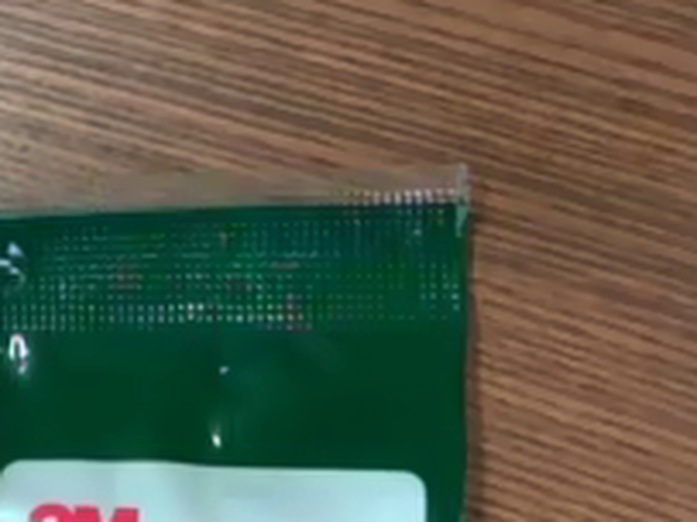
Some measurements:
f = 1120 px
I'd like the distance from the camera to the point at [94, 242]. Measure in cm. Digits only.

16.2

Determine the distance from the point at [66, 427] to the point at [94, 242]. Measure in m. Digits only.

0.027

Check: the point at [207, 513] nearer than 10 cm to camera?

No.

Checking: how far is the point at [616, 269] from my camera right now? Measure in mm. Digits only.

168

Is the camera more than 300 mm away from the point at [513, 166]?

No.

